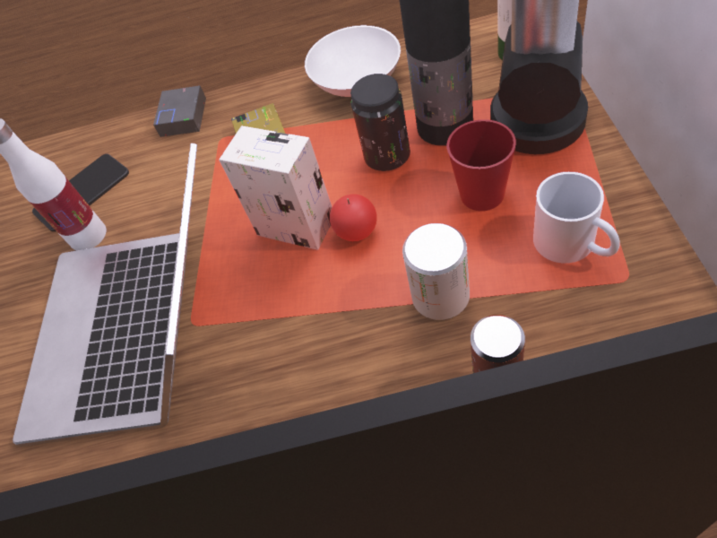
**Question:** Which is nearer to the camera, would you say: the can at <437, 271> or point <356, 214>?
**Answer:** I'd say the can at <437, 271>.

**Question:** Give me the depth of point <155, 407>.
**Answer:** Maybe 78.9 centimeters.

**Question:** So how far away from us is the mug at <572, 233> in this picture?
**Answer:** It's about 76.3 centimeters away.

**Question:** Tell me if the jar at <380, 121> is farther away than the box at <180, 111>. (yes/no)
**Answer:** no

**Question:** I'd like the distance from the camera to point <261, 485>.
**Answer:** Roughly 46.6 centimeters.

